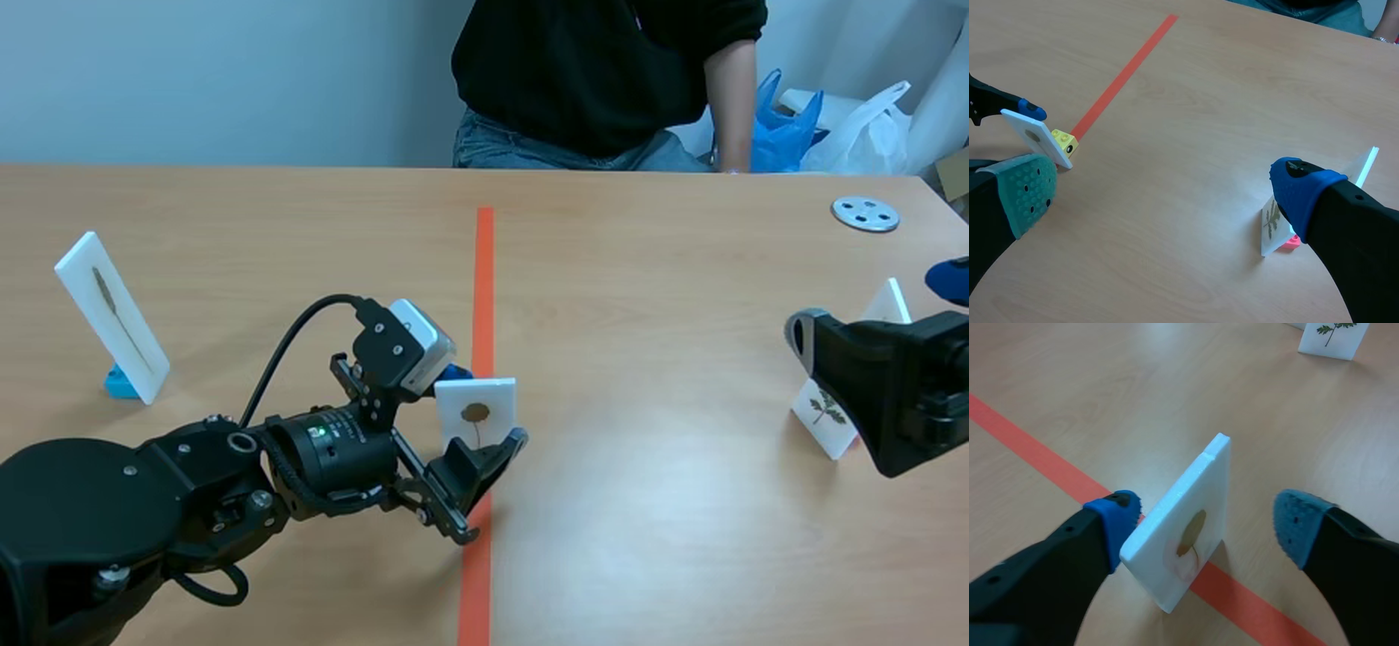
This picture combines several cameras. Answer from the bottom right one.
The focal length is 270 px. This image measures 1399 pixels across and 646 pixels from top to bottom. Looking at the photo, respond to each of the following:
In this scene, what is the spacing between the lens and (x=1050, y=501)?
0.174 meters

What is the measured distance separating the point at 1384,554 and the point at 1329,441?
147mm

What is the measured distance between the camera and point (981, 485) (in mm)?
183

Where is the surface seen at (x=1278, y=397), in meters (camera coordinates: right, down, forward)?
(0.081, -0.080, 0.228)

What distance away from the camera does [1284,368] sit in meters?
0.254

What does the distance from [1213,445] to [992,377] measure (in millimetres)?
275

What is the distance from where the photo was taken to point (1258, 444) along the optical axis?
7.81 inches

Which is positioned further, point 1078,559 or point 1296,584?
point 1296,584

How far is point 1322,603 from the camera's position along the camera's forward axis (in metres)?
0.134

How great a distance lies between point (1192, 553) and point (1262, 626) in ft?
0.175

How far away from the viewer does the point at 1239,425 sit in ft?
0.688

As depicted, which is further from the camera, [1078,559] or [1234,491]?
[1234,491]

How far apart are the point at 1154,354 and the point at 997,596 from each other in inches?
10.54

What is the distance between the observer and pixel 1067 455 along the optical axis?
19.7cm

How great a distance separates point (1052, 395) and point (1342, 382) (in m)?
0.264

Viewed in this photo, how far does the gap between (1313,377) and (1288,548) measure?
0.640 feet

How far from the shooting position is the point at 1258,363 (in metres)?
0.259

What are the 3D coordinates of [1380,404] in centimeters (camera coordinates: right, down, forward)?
(16.4, -7.3, 22.1)

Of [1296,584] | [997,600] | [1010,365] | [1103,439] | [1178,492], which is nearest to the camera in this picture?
[997,600]

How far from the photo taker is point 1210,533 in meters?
0.129

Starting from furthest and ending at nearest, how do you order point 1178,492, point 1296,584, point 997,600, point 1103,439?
point 1103,439 > point 1296,584 > point 1178,492 > point 997,600

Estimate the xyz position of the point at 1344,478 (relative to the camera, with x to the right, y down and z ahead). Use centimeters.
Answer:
(10.8, -0.8, 17.8)
